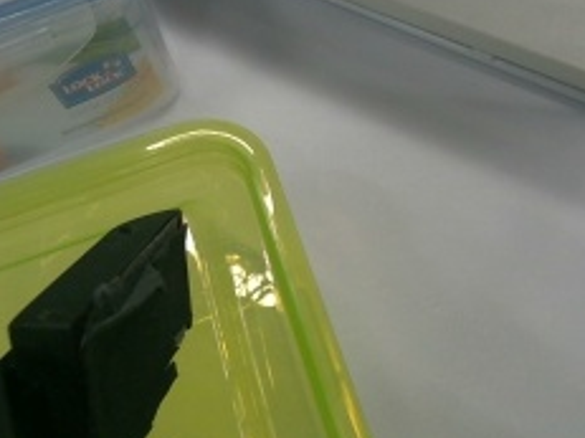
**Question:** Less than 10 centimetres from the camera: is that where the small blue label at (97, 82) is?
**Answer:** No.

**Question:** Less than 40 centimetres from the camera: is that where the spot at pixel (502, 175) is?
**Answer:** Yes.

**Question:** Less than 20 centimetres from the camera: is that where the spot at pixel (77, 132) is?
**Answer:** No.

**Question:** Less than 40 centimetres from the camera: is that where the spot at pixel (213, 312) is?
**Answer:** Yes.

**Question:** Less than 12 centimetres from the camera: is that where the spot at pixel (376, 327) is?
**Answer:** No.

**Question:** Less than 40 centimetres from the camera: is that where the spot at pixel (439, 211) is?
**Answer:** Yes.

